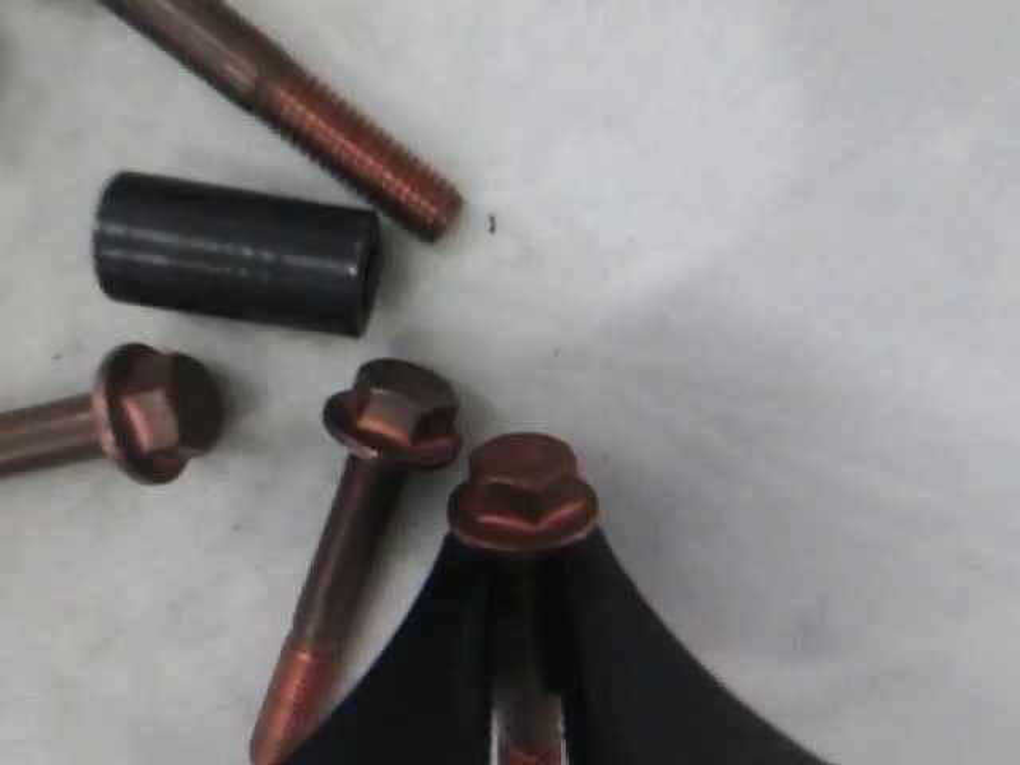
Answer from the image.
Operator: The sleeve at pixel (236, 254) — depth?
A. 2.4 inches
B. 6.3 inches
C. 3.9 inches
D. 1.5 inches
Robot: C
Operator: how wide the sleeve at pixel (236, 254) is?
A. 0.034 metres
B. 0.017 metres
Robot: B
